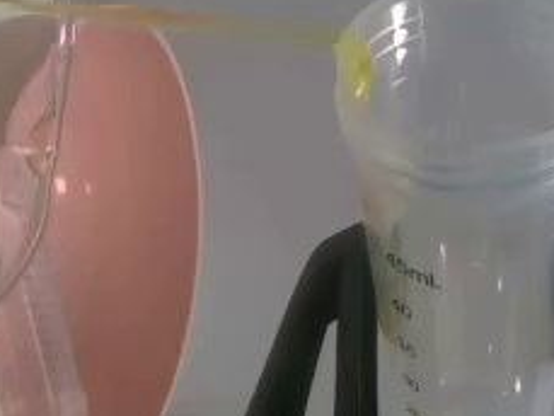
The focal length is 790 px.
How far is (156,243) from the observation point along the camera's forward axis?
30.9cm

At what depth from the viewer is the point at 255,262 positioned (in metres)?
0.377

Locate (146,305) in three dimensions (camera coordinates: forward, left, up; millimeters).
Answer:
(306, 48, -38)

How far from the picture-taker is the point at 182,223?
12.17 inches

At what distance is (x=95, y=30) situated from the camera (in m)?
0.248

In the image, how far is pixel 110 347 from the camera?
0.976 ft

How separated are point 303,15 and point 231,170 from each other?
7.7 cm

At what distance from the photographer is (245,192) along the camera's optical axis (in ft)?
1.179

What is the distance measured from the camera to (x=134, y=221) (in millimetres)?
307

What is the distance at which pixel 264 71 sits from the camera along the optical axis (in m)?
0.329

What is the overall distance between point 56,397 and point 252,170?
0.425 feet

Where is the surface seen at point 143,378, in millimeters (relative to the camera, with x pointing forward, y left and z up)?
(293, 47, -63)

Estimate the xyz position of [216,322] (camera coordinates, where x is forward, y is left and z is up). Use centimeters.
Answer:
(40.2, 2.9, -5.8)

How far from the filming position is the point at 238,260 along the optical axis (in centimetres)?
37.9
